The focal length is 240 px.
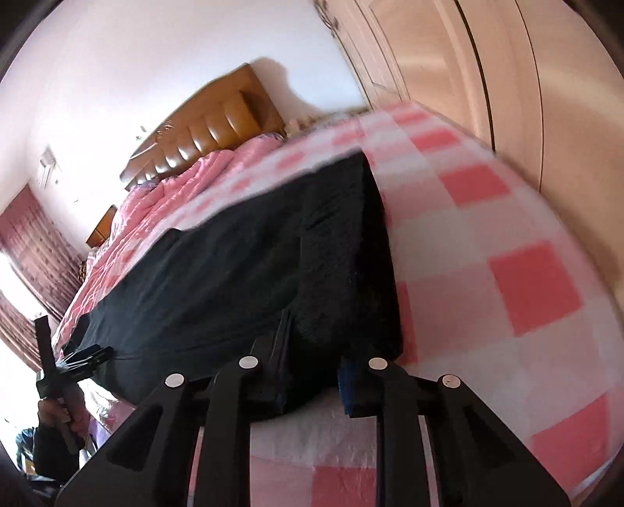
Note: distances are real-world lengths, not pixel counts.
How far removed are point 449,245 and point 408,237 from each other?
0.109ft

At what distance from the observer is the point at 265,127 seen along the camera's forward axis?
150.1cm

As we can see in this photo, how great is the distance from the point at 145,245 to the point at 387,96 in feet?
2.877

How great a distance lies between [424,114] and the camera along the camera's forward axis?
0.323m

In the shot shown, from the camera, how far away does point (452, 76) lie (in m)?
0.194

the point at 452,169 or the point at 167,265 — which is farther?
the point at 167,265

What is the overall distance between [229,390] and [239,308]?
11.8 cm

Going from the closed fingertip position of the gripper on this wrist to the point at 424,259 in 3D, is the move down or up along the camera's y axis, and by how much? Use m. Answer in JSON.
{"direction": "up", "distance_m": 0.036}

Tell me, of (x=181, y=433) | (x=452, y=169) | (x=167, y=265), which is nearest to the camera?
(x=181, y=433)

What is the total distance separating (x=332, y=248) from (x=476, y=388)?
11.1 centimetres

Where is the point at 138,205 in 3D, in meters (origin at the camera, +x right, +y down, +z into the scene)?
(-1.199, -0.363, 1.295)

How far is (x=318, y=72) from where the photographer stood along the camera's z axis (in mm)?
1302

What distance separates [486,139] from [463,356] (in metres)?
0.239

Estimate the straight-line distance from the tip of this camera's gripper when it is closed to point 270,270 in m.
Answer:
0.073

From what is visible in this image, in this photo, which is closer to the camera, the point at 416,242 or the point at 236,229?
the point at 416,242

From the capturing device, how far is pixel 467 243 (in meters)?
0.144

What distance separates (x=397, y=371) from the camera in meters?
0.072

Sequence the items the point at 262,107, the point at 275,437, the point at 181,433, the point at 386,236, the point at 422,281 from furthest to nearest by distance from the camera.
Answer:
the point at 262,107 → the point at 386,236 → the point at 422,281 → the point at 275,437 → the point at 181,433

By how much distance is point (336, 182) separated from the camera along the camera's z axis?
17.8cm

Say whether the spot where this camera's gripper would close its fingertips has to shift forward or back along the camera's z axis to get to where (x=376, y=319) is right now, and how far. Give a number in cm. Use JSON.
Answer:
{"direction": "back", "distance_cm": 2.0}

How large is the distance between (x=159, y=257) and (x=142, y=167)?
2.129 meters

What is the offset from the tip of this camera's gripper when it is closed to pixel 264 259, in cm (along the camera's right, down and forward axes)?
(-4.2, -3.6, 6.8)

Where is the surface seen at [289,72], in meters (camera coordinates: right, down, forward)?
(-0.169, -1.294, 1.305)

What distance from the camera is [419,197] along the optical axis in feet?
0.641

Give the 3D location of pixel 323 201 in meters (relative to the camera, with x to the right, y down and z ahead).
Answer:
(0.006, -0.042, 0.171)

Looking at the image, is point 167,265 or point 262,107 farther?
point 262,107

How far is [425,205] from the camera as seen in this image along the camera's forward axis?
18.7 centimetres
